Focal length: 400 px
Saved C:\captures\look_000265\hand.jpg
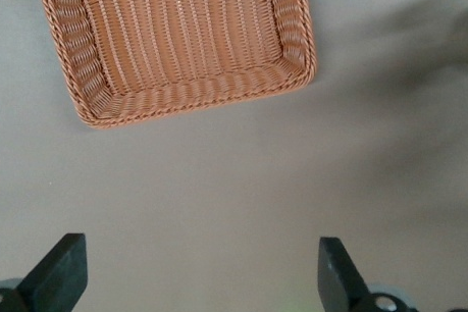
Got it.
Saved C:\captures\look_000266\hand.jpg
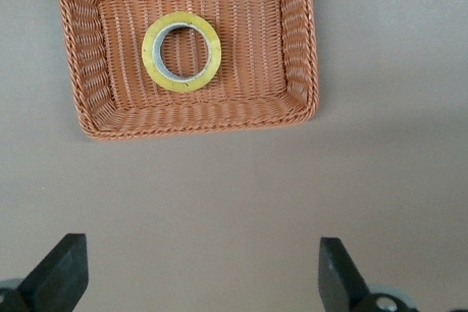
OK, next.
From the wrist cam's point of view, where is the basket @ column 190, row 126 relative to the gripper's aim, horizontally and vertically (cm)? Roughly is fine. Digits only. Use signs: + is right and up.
-5, +0
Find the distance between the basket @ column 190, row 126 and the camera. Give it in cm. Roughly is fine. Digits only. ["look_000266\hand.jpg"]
57
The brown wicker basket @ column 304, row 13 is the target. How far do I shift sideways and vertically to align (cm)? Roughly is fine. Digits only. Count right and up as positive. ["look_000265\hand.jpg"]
+11, +16
